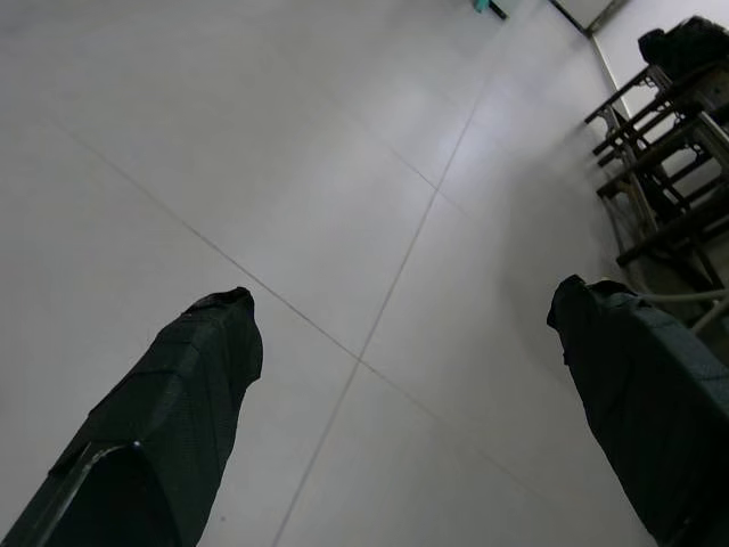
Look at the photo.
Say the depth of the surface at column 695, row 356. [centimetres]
6.8
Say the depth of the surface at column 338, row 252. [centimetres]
79.2
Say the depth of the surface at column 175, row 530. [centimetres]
6.5
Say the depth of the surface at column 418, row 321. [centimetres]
81.5
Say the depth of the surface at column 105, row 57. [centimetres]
74.0
